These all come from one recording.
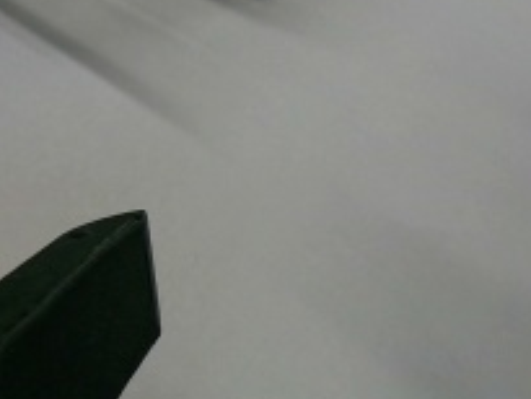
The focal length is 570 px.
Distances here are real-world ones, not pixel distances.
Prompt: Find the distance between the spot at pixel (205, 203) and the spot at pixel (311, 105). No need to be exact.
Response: 6 centimetres

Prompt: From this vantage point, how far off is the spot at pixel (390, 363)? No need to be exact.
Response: 17 centimetres

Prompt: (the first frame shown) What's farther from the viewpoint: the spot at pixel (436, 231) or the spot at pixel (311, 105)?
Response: the spot at pixel (311, 105)

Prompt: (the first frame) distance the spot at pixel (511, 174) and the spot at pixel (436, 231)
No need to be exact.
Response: 4 centimetres

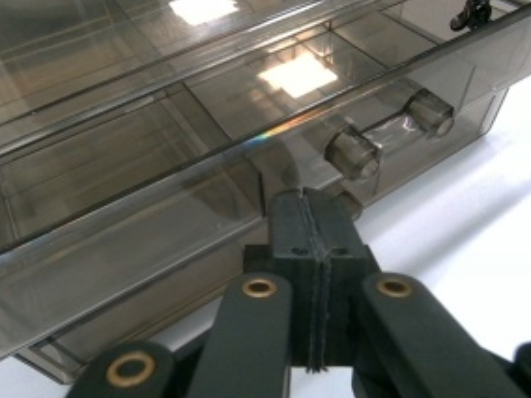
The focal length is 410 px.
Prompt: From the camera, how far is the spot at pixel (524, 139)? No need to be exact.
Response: 22 centimetres

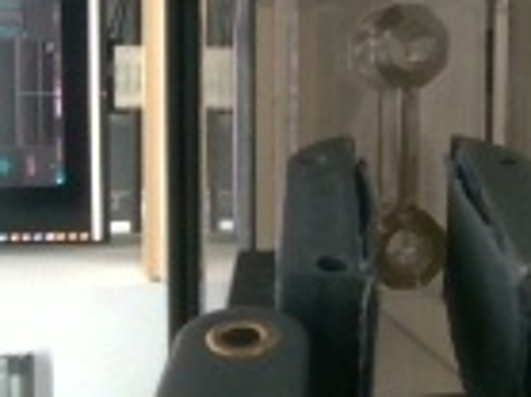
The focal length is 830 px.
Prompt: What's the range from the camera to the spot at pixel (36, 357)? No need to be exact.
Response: 127 centimetres

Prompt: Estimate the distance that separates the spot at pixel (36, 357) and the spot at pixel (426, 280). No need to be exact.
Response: 125 centimetres

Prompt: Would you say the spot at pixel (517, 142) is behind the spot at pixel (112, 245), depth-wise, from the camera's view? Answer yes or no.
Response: no

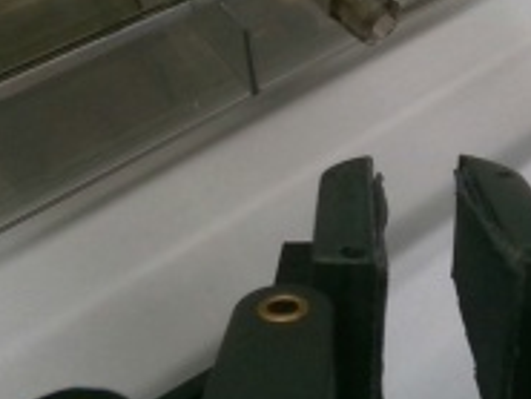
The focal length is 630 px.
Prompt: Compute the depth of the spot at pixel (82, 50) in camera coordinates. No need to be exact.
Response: 10 centimetres

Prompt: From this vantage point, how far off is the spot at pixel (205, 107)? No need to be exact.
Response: 13 centimetres

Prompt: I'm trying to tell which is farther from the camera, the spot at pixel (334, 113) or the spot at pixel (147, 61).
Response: the spot at pixel (334, 113)

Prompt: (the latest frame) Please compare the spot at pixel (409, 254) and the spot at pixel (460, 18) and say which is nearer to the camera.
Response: the spot at pixel (409, 254)

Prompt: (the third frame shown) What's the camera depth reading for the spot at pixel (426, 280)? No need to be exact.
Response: 10 centimetres

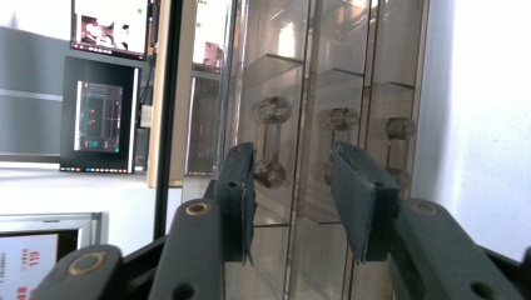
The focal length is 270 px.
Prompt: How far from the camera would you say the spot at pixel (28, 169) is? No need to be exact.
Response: 145 centimetres

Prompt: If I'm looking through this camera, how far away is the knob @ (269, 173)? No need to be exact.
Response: 9 centimetres

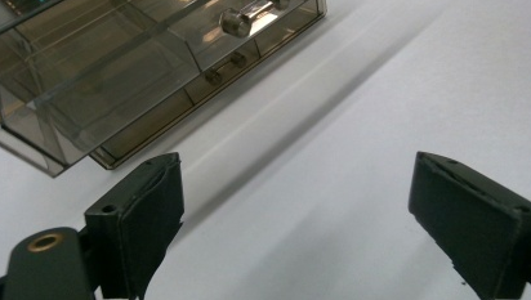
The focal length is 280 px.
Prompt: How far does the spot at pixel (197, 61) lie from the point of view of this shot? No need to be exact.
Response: 13 centimetres

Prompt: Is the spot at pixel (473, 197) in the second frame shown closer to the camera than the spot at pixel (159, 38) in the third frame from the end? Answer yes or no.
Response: no

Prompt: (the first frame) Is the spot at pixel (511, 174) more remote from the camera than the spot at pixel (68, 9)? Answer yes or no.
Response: no

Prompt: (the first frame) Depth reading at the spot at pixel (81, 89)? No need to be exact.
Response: 29 centimetres

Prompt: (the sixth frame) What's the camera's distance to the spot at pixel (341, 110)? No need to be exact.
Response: 19 centimetres

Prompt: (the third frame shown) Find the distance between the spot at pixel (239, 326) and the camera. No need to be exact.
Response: 7 centimetres

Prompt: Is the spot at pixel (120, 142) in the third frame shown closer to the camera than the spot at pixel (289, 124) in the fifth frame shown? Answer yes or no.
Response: no

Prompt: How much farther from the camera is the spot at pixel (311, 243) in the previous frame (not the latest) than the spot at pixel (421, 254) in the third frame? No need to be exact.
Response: 3 centimetres

